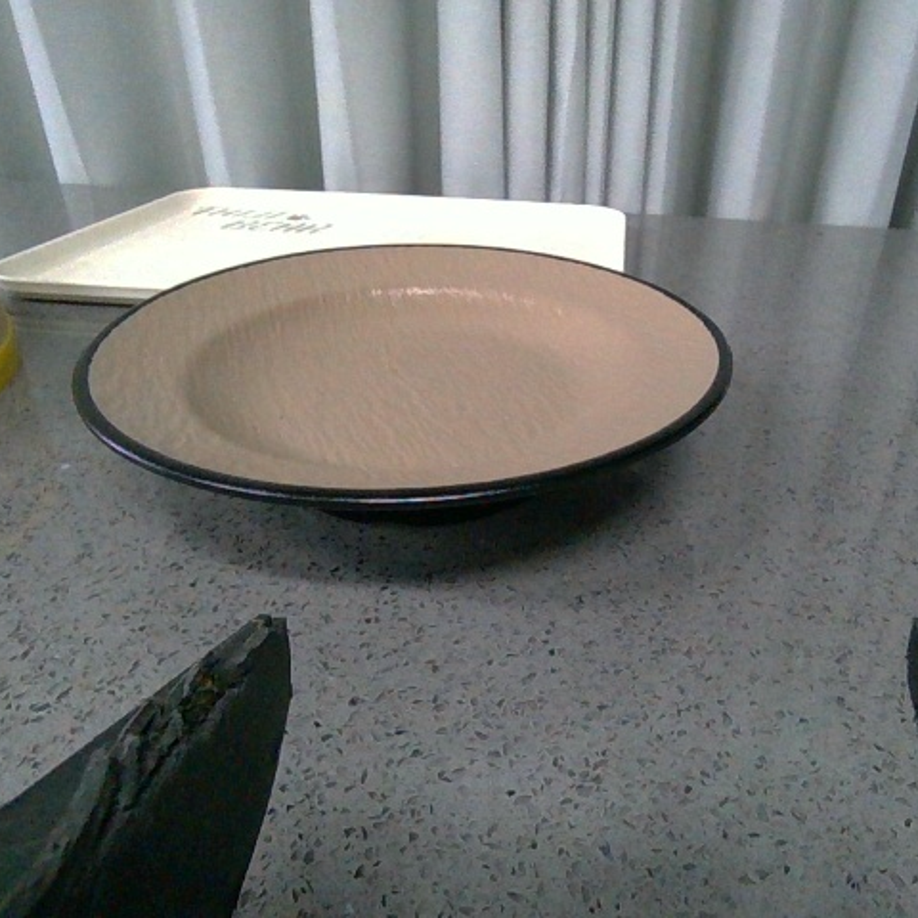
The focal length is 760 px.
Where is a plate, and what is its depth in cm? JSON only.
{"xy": [373, 377], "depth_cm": 30.6}
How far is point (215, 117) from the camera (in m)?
0.682
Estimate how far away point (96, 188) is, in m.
0.743
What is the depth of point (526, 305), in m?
0.340
